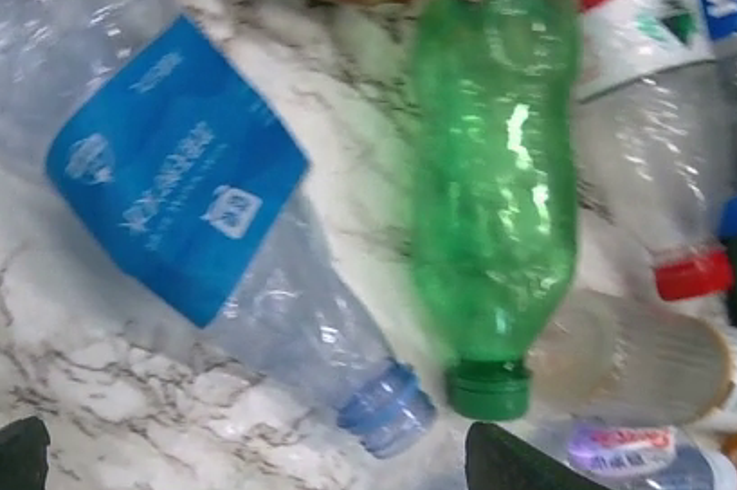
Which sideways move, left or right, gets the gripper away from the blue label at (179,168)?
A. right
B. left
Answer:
A.
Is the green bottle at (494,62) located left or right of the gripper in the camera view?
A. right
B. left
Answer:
A.
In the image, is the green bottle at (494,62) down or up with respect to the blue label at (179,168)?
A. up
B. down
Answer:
A.
